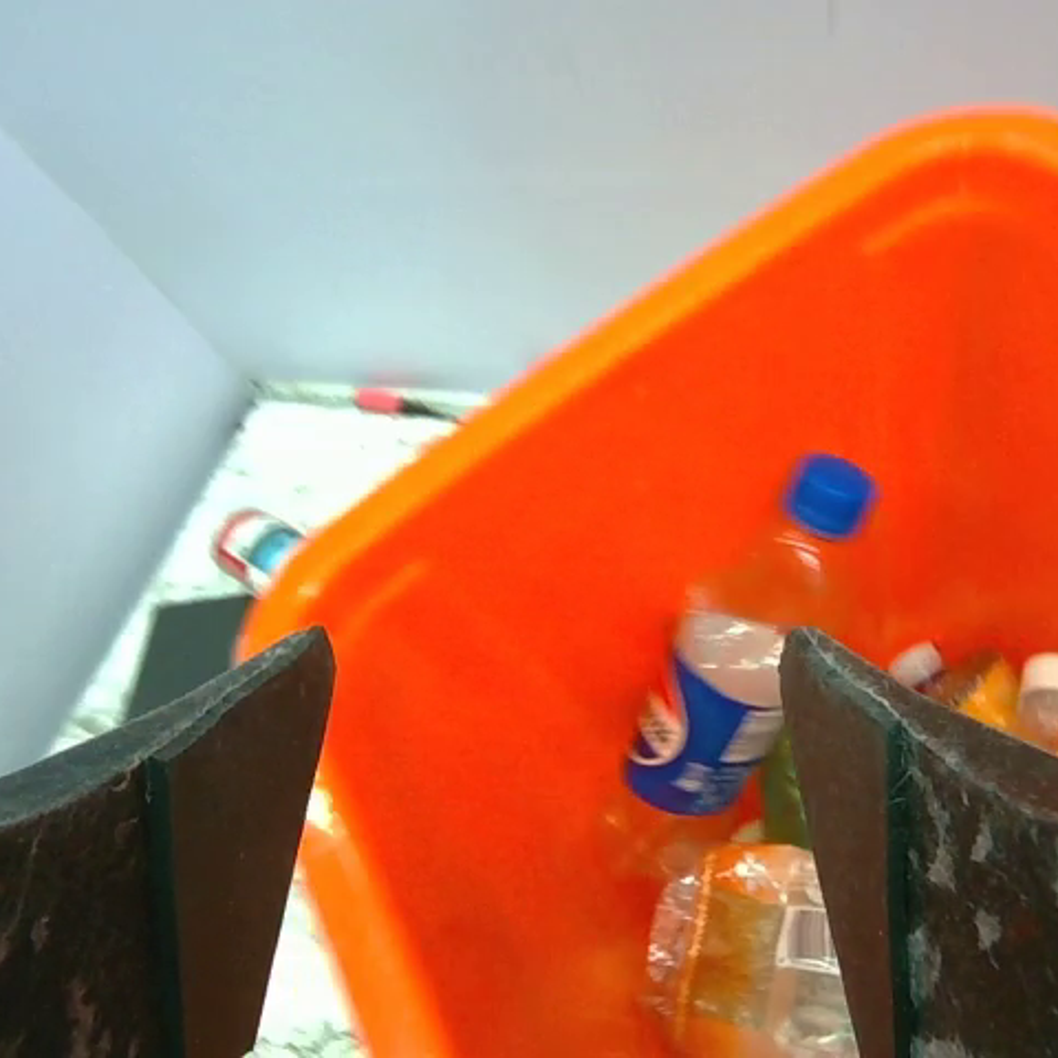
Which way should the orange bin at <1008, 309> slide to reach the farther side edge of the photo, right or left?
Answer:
left
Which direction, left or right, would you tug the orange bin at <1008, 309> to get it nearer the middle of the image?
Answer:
left
